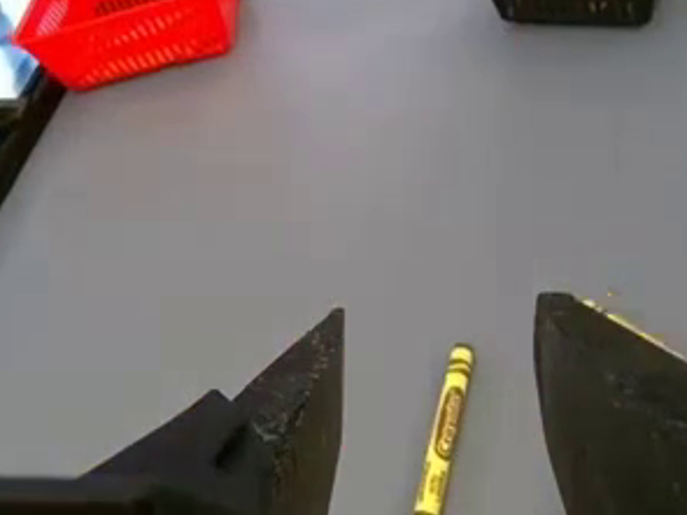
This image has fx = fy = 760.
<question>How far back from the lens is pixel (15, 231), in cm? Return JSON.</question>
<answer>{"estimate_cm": 45.0}</answer>
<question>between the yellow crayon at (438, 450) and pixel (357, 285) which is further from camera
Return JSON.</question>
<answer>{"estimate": "pixel (357, 285)"}</answer>
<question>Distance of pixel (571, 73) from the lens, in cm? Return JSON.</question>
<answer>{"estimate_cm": 40.1}</answer>
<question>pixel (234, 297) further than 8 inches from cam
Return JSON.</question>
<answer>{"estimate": true}</answer>
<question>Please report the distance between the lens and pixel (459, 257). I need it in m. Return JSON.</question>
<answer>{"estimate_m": 0.338}</answer>
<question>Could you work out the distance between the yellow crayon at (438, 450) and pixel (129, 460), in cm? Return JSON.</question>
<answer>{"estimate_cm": 22.0}</answer>
